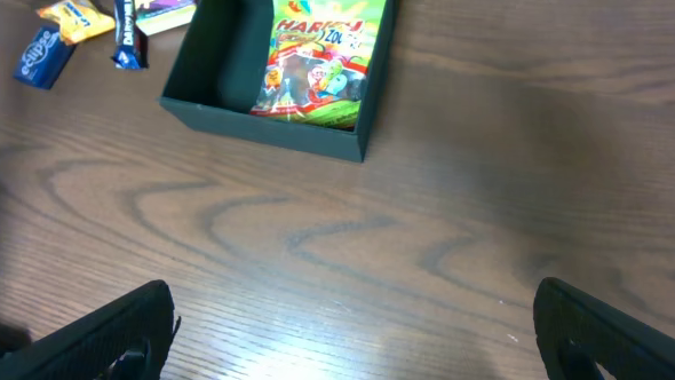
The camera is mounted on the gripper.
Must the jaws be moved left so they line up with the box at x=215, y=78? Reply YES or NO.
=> YES.
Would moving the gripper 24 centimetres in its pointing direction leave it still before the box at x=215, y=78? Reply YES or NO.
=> YES.
